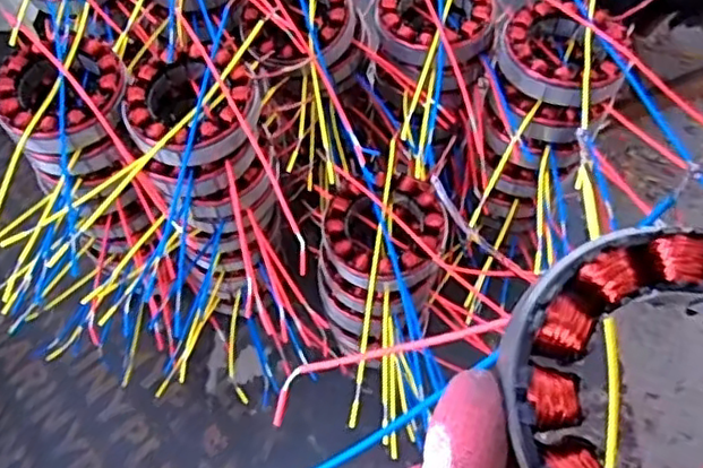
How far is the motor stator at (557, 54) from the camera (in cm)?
48.6
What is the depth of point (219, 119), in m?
0.437
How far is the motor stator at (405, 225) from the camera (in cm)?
49.4
